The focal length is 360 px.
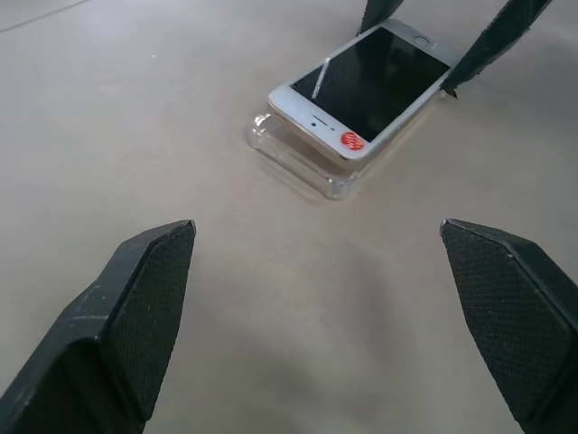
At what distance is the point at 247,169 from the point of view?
0.162m

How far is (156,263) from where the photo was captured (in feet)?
0.239

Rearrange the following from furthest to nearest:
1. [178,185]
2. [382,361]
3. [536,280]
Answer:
[178,185]
[382,361]
[536,280]

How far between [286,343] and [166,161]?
9.5 centimetres

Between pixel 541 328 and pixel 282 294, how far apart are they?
0.270 feet

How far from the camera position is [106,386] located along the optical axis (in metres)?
0.058

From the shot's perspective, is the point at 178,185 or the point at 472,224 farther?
the point at 178,185

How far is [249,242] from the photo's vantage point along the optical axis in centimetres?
14.0

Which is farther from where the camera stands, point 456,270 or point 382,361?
point 382,361

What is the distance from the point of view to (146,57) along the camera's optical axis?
7.76 inches

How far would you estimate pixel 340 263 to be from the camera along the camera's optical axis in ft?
0.458

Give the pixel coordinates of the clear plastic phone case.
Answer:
(302, 164)

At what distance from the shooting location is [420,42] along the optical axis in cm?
21.2

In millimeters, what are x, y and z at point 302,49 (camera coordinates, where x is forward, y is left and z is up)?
(218, -8, 104)

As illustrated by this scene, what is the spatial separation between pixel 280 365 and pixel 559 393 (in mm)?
75

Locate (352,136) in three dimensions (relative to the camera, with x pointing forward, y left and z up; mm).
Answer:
(162, -29, 37)

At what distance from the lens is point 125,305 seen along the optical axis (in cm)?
6.0

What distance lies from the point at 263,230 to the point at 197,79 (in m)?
0.100
